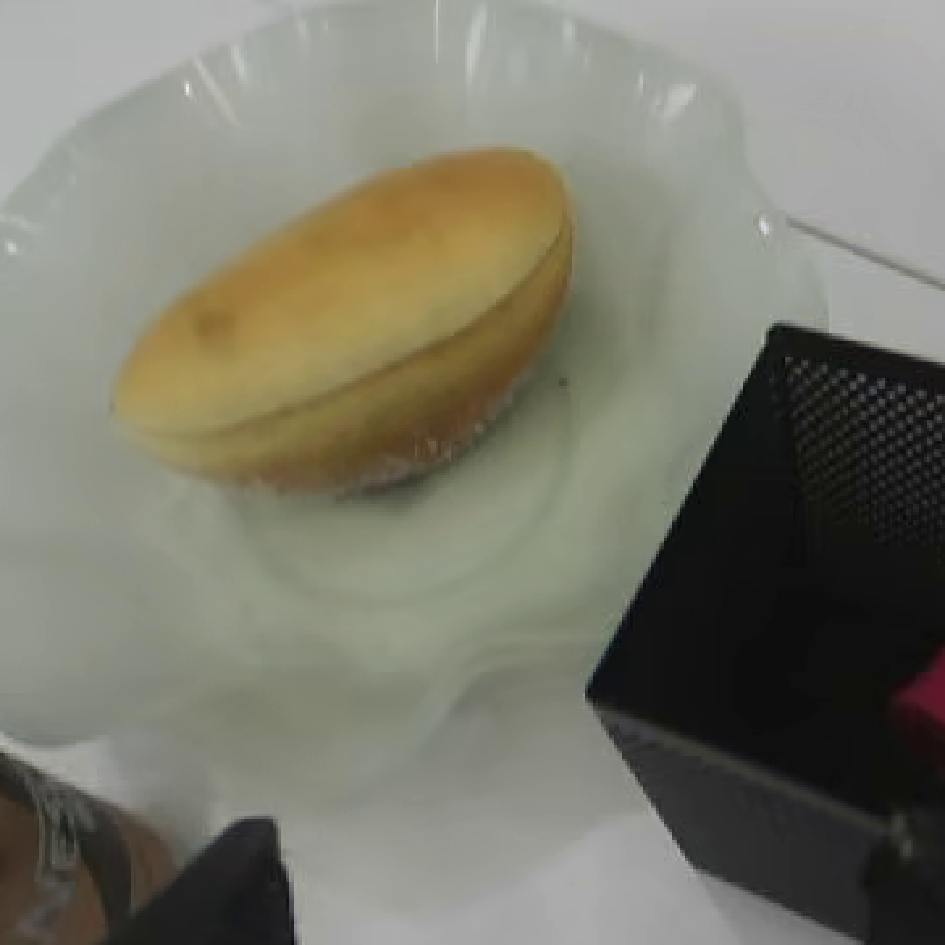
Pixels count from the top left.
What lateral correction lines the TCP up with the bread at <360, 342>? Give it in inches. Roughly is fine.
left by 2 inches

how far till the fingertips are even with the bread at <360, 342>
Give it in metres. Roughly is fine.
0.19 metres

